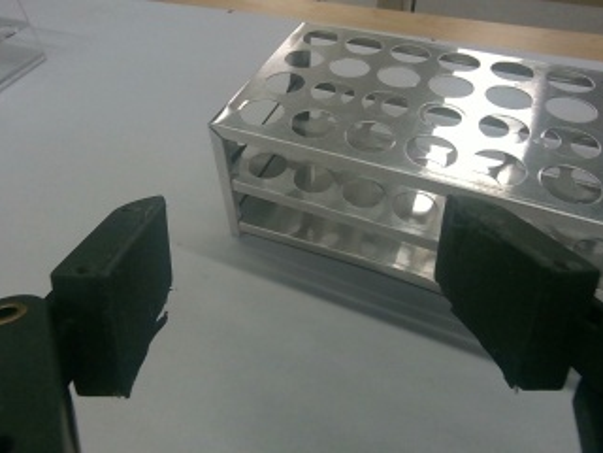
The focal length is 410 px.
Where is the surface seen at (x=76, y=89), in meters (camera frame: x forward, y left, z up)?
(0.320, 0.183, 0.111)

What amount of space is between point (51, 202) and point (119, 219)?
0.189 metres

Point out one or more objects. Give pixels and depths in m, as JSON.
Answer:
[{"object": "empty perforated metal rack", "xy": [458, 142], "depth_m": 0.157}]

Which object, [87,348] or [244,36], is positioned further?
[244,36]

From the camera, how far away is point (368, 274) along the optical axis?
208 millimetres

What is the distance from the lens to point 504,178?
14.5cm

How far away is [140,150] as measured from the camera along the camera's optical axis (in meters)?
0.271

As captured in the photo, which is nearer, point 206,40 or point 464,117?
point 464,117

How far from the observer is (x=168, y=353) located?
7.00 inches

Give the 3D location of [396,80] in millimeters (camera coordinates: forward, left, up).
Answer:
(188, -43, 66)

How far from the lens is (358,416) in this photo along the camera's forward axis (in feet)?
0.537

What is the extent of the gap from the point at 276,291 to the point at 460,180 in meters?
0.099

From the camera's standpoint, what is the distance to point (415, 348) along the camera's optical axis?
0.599 feet

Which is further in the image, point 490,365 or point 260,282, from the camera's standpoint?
point 260,282

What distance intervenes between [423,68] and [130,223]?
16.0cm

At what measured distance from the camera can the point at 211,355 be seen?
178mm

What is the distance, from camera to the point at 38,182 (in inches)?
9.80

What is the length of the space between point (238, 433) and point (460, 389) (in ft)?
0.300
